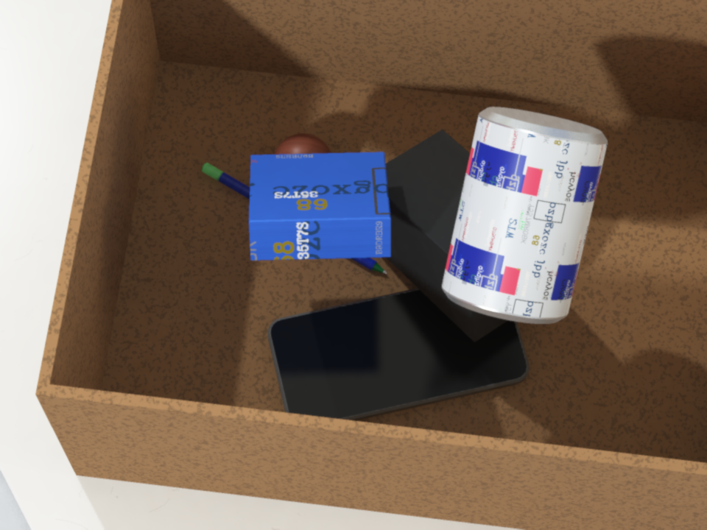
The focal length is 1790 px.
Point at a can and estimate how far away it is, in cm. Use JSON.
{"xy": [523, 215], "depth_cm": 98.0}
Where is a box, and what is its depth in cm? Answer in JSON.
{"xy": [319, 206], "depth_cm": 103.9}
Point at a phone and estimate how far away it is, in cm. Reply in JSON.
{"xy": [387, 358], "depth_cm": 113.6}
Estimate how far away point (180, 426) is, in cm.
98.3
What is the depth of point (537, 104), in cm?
121.3
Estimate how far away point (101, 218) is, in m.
1.063
